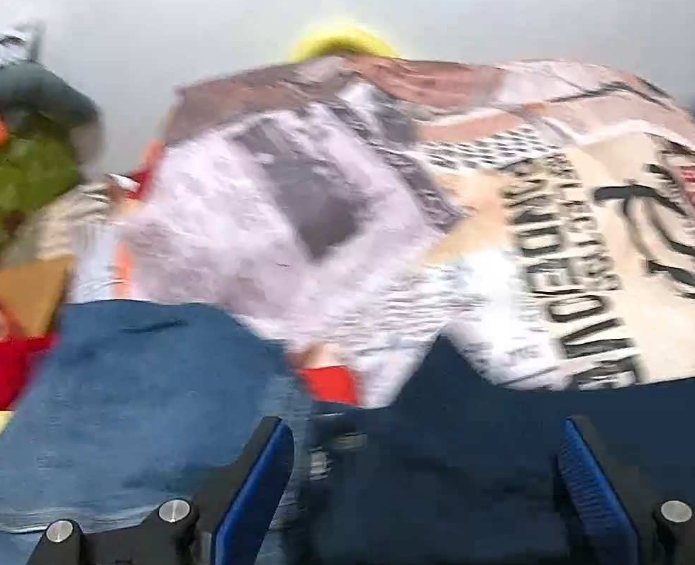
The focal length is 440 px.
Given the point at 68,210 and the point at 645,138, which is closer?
the point at 645,138

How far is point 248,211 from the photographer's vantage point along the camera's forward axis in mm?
366

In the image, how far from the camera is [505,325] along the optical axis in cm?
24.7

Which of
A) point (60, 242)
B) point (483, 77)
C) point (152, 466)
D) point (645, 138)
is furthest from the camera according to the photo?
point (60, 242)

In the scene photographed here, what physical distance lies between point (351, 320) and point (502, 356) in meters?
0.132

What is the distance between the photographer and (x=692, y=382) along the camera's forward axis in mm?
143

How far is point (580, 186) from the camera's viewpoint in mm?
327

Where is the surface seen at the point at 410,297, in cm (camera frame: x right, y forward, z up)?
(4.8, 33.2, -1.1)

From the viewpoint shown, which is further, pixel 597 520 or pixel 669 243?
pixel 669 243

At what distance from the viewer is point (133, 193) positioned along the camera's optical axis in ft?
1.351

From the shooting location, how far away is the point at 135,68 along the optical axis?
1.155 metres

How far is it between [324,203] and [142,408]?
0.801 feet

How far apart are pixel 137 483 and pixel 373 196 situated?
29.6cm

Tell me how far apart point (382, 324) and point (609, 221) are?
198 millimetres

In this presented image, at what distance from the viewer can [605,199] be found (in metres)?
0.310

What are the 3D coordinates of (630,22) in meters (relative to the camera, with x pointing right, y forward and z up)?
(0.770, 0.903, 0.790)

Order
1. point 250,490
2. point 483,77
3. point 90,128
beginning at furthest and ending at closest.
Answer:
point 90,128, point 483,77, point 250,490

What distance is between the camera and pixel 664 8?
2.739 feet

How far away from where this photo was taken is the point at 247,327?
0.669 feet

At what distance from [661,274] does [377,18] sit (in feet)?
3.524

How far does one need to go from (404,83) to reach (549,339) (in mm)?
371

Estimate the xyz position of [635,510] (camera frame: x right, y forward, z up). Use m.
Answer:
(0.052, 0.060, -0.043)

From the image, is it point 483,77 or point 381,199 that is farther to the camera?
point 483,77
